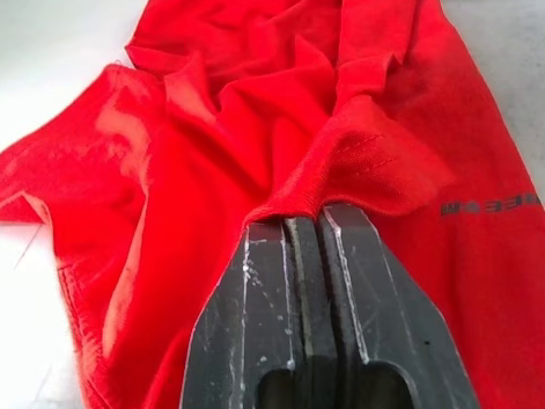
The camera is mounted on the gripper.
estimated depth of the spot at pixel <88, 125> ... 179 mm.
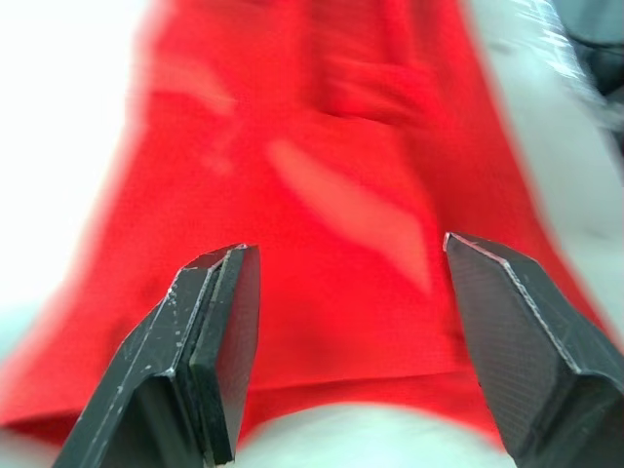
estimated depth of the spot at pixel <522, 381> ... 67 mm.
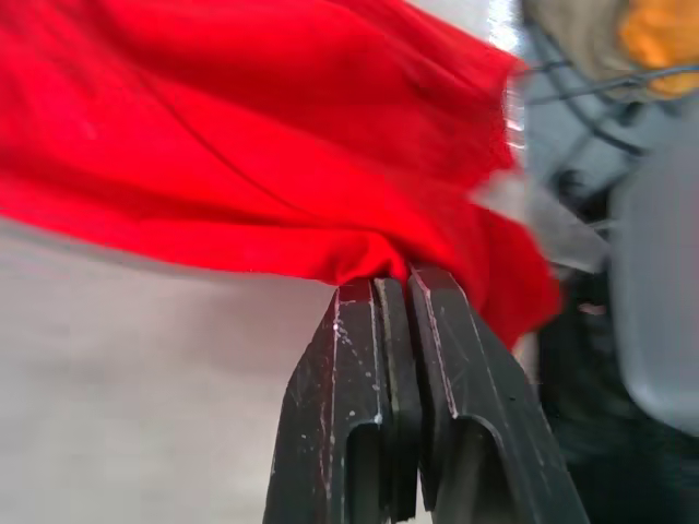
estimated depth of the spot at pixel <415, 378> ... 63 mm.
